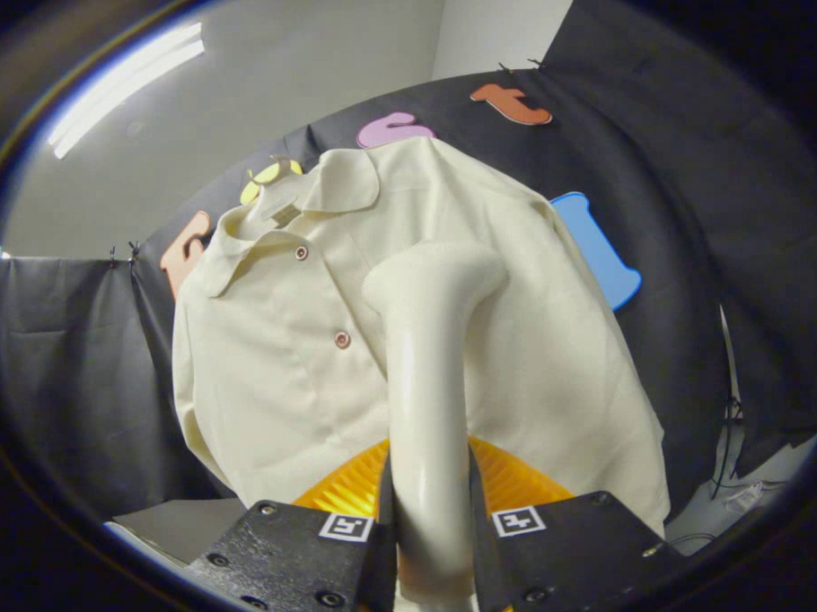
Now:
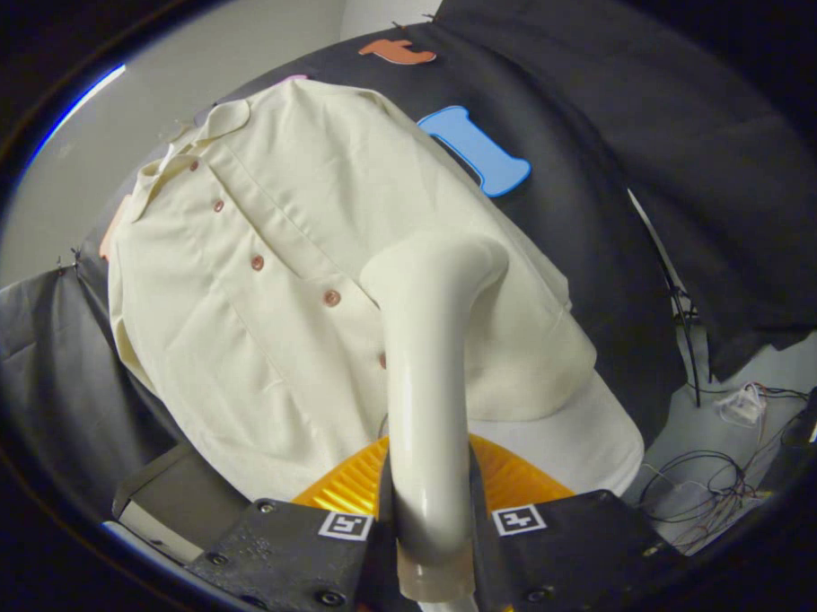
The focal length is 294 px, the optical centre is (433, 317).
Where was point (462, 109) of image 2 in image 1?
[583, 198]
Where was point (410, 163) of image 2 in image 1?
[600, 347]
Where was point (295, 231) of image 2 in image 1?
hidden
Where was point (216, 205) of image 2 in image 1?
[340, 333]
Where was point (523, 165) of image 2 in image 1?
[635, 277]
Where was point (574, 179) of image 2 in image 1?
[679, 295]
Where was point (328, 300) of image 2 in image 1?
hidden
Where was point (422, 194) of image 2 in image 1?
[606, 390]
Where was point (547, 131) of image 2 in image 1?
[661, 236]
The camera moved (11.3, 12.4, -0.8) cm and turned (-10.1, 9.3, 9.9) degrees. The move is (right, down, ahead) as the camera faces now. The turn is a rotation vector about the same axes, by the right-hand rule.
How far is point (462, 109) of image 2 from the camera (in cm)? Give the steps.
In image 1: (583, 198)
Lens distortion: too large to triangulate
Estimated depth: about 54.8 cm
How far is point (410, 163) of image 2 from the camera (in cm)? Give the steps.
In image 1: (600, 347)
Lens distortion: too large to triangulate
Estimated depth: about 22.3 cm
